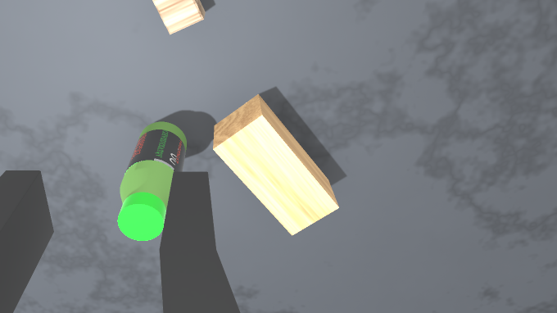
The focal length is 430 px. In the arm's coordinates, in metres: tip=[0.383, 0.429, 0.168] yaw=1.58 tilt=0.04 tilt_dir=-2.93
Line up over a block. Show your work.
Block: at (179, 6)
Spot straight below the gripper: (191, 2)
Gap right in the picture ~ -0.008 m
Gap up in the picture ~ -0.003 m
Picture right, in the arm's axes = (cos(yaw), sin(yaw)) = (cos(1.58), sin(1.58)) = (-0.009, 1.000)
Picture up, in the arm's axes = (-sin(yaw), cos(yaw)) = (-1.000, -0.009)
Move = gap right * picture right + gap up * picture up = -0.008 * (-0.009, 1.000) + (-0.003) * (-1.000, -0.009) = (0.003, -0.008) m
New position = tip + move = (0.383, 0.429) + (0.003, -0.008) = (0.386, 0.421) m
Length of the move = sqrt(0.003**2 + (-0.008)**2) = 0.009 m
Lined up already (within 0.02 m)? 0.009 < 0.02, so yes
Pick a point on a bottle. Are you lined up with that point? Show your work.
Bottle: at (151, 180)
Spot straight below the gripper: (191, 2)
Gap right in the picture ~ -0.026 m
Gap up in the picture ~ -0.110 m
Picture right, in the arm's axes = (cos(yaw), sin(yaw)) = (cos(1.58), sin(1.58)) = (-0.009, 1.000)
Picture up, in the arm's axes = (-sin(yaw), cos(yaw)) = (-1.000, -0.009)
Move = gap right * picture right + gap up * picture up = -0.026 * (-0.009, 1.000) + (-0.110) * (-1.000, -0.009) = (0.110, -0.025) m
New position = tip + move = (0.383, 0.429) + (0.110, -0.025) = (0.493, 0.404) m
Length of the move = sqrt(0.110**2 + (-0.025)**2) = 0.113 m
Lined up (within 0.02 m)? 0.113 >= 0.02, so no
